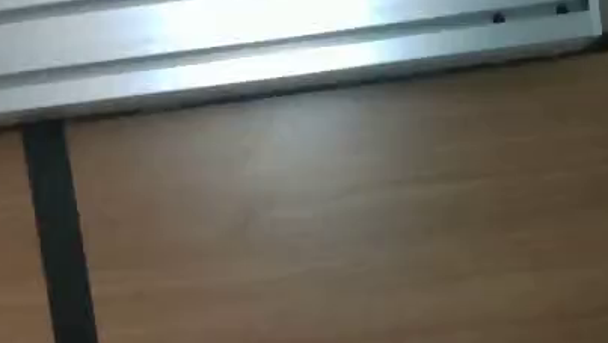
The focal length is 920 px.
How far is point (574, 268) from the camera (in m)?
0.492
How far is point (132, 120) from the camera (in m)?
0.501
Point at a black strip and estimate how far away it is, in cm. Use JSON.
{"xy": [65, 265], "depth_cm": 50.5}
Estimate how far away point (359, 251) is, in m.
0.497
